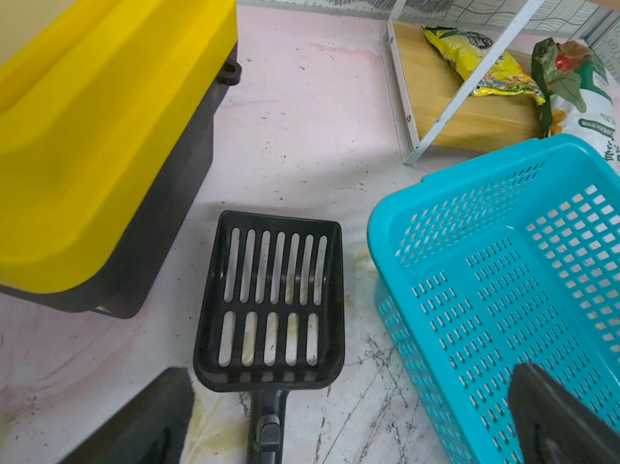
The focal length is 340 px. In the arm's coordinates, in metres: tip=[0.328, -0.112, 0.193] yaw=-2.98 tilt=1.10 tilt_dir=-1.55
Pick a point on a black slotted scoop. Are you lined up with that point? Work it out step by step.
Black slotted scoop: at (268, 348)
Going straight down, the gripper lands at: (286, 423)
Offset right in the image: about -0.018 m
Offset up in the image: about 0.044 m
Image right, in the arm's axes = (cos(yaw), sin(yaw)) = (cos(-2.98), sin(-2.98)) = (-0.987, -0.161)
Image up, in the arm's axes = (-sin(yaw), cos(yaw)) = (0.161, -0.987)
Move = offset right * image right + offset up * image up = -0.018 * (-0.987, -0.161) + 0.044 * (0.161, -0.987) = (0.025, -0.041) m
Goal = tip + move = (0.328, -0.112) + (0.025, -0.041) = (0.353, -0.153) m
Distance to move = sqrt(0.025^2 + (-0.041)^2) = 0.048 m
Lined up (within 0.02 m)? 0.048 >= 0.02, so no
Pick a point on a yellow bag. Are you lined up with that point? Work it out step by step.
Yellow bag: at (462, 47)
Going straight down, the gripper lands at: (286, 423)
Offset right in the image: about 0.167 m
Offset up in the image: about 0.358 m
Image right, in the arm's axes = (cos(yaw), sin(yaw)) = (cos(-2.98), sin(-2.98)) = (-0.987, -0.161)
Image up, in the arm's axes = (-sin(yaw), cos(yaw)) = (0.161, -0.987)
Move = offset right * image right + offset up * image up = 0.167 * (-0.987, -0.161) + 0.358 * (0.161, -0.987) = (-0.107, -0.380) m
Goal = tip + move = (0.328, -0.112) + (-0.107, -0.380) = (0.221, -0.492) m
Distance to move = sqrt((-0.107)^2 + (-0.380)^2) = 0.395 m
Lined up (within 0.02 m)? 0.395 >= 0.02, so no
